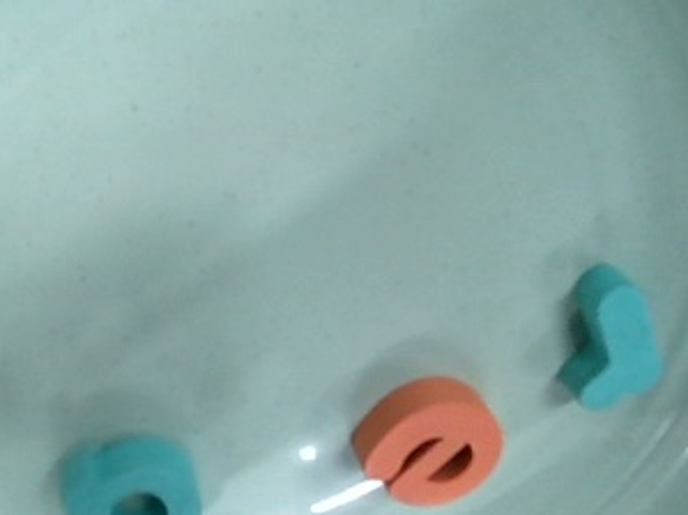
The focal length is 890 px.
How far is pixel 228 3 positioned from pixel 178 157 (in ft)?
0.08

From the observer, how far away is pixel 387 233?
0.15m

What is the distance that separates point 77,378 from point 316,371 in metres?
0.04

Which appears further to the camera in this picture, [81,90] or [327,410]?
[327,410]

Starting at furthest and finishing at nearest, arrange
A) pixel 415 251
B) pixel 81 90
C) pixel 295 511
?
pixel 295 511, pixel 415 251, pixel 81 90

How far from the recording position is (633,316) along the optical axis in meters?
0.17

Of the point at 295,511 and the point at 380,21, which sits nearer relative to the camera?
the point at 380,21

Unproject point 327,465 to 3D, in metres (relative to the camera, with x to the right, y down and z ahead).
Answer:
(-0.003, 0.041, 0.174)

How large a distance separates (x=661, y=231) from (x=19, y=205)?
0.360ft

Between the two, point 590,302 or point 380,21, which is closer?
point 380,21

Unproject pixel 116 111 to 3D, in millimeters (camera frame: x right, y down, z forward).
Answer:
(-35, -22, 133)

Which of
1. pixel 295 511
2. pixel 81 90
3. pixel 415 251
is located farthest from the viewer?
pixel 295 511

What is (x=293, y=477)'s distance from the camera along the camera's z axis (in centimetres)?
17.3

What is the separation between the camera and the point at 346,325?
0.16 meters

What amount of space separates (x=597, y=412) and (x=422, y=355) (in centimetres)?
3.9

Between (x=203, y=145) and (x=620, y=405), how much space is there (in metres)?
0.10

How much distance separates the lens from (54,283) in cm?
14.3

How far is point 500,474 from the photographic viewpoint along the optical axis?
0.18 m

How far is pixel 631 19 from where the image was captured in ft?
0.47

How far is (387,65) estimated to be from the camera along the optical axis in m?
0.14

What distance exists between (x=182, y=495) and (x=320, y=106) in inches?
2.95

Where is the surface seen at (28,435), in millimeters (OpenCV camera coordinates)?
(-57, 33, 156)

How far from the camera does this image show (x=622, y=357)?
16.8 cm
